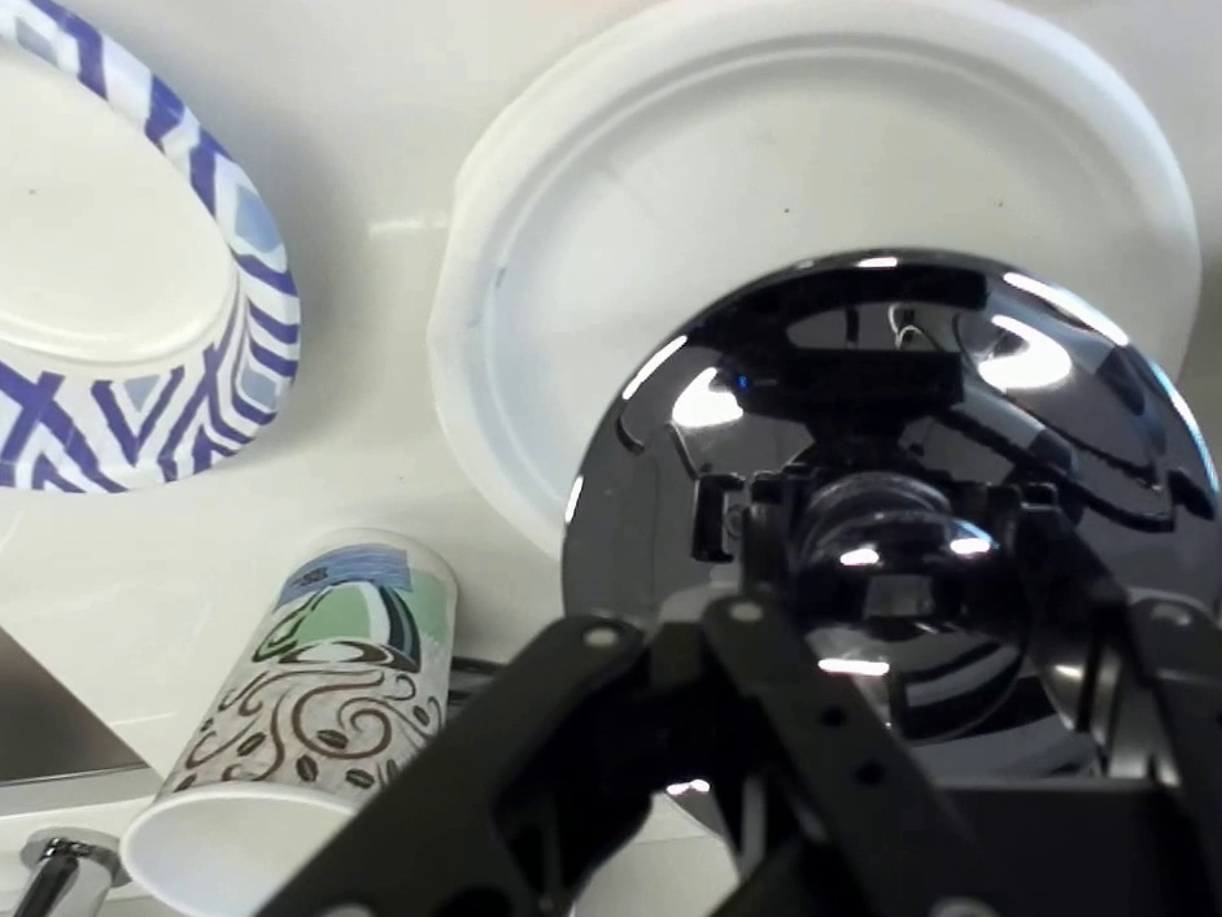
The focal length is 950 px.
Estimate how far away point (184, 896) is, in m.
0.290
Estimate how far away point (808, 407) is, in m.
0.184
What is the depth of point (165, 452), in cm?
27.4
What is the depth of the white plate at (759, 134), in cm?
24.9
